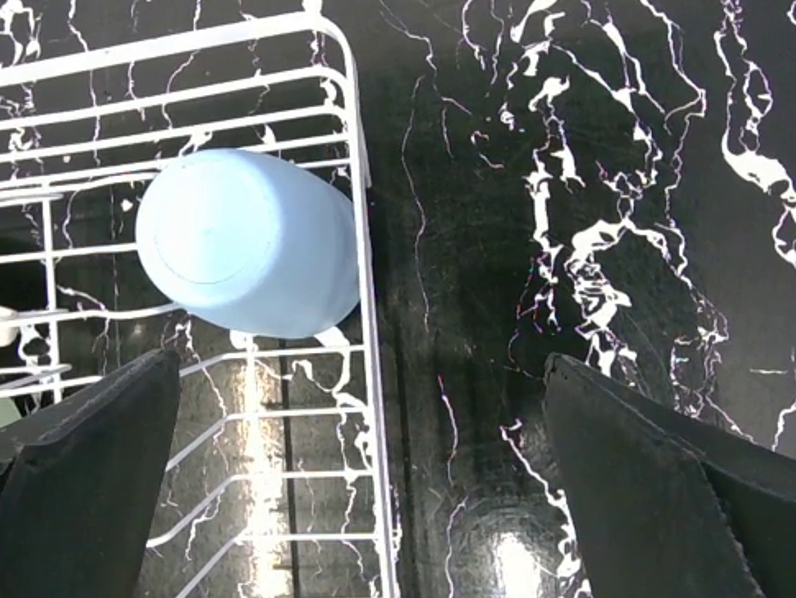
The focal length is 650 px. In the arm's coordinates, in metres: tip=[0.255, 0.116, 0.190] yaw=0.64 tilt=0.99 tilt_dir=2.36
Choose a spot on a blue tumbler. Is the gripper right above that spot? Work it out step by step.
Blue tumbler: pixel (243, 235)
Going straight down, the gripper lands at: (439, 363)
Gap right in the image ≈ -0.047 m
Gap up in the image ≈ 0.042 m
Image right, in the arm's axes = (cos(yaw), sin(yaw)) = (cos(0.64), sin(0.64)) = (0.802, 0.597)
Image up, in the arm's axes = (-sin(yaw), cos(yaw)) = (-0.597, 0.802)
Move = gap right × image right + gap up × image up = -0.047 × (0.802, 0.597) + 0.042 × (-0.597, 0.802) = (-0.063, 0.006) m
Goal = tip + move = (0.255, 0.116) + (-0.063, 0.006) = (0.192, 0.122) m
Length of the move = √((-0.063)² + 0.006²) = 0.063 m
Lined up (within 0.02 m)? 0.063 ≥ 0.02, so no
